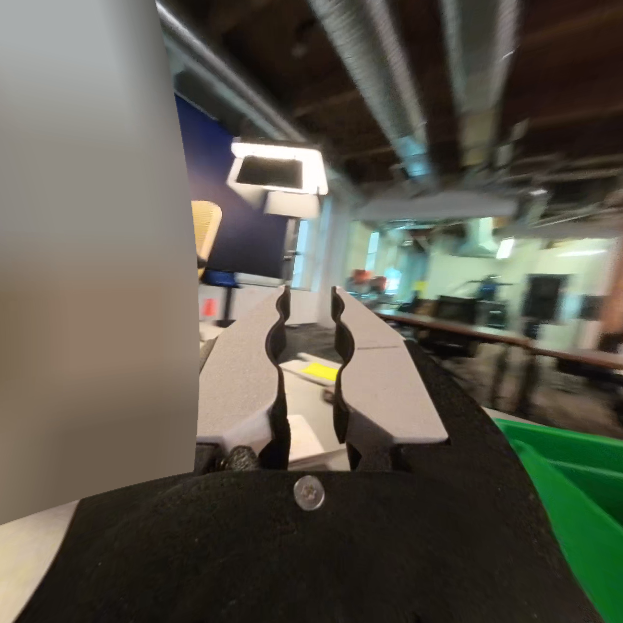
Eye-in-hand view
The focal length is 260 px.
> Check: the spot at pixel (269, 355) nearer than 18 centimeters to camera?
yes
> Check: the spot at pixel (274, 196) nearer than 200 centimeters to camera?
yes
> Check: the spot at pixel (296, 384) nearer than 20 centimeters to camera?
no
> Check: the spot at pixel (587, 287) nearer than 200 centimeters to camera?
no
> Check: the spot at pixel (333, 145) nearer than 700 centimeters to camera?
yes
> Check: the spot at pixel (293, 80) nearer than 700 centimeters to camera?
yes
